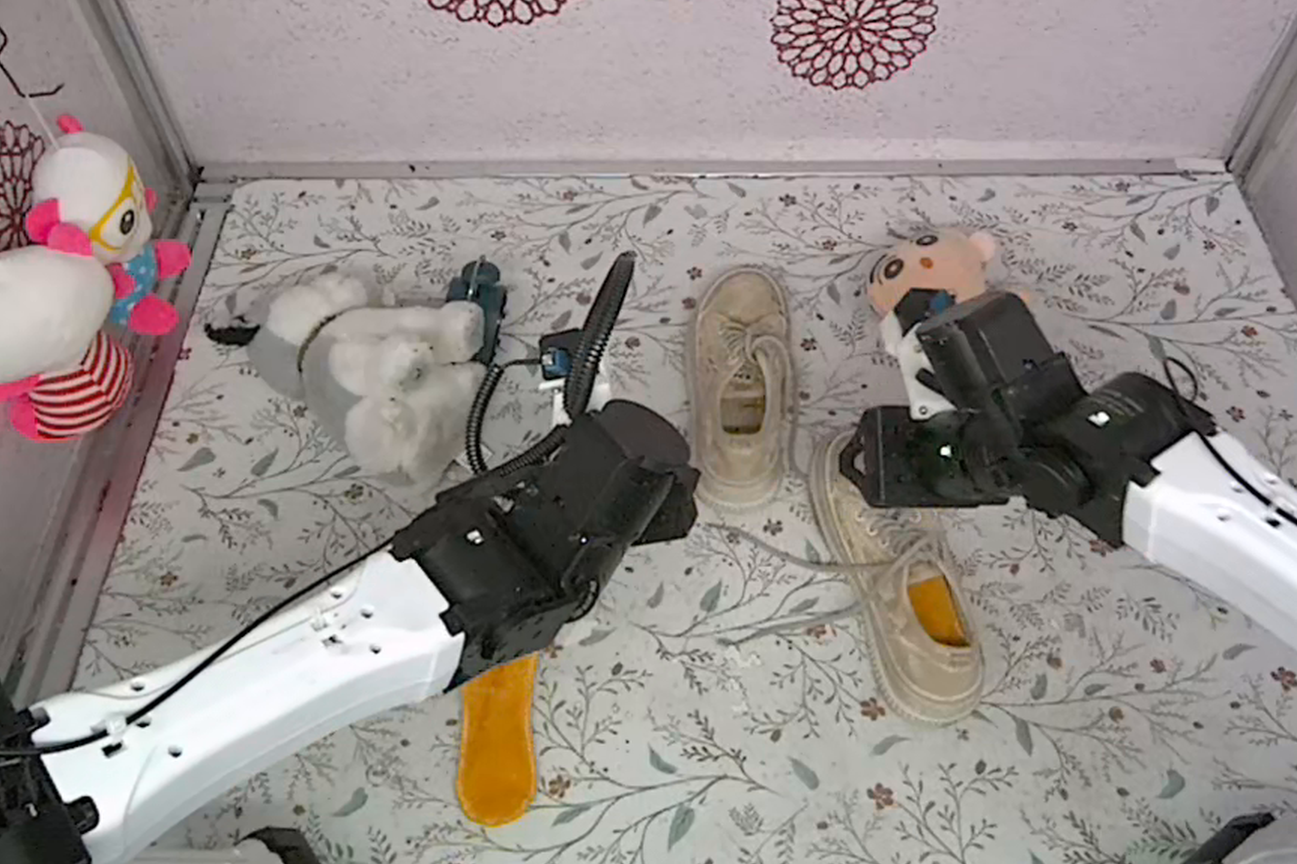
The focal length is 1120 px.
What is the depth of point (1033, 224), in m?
1.197
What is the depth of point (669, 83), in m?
1.206
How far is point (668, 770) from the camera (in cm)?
83.9
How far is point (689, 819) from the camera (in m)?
0.818
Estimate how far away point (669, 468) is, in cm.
60.6
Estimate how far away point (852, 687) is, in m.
0.878
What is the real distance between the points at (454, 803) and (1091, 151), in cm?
94.9
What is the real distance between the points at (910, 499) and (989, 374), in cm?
13.0
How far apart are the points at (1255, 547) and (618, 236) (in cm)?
75.8
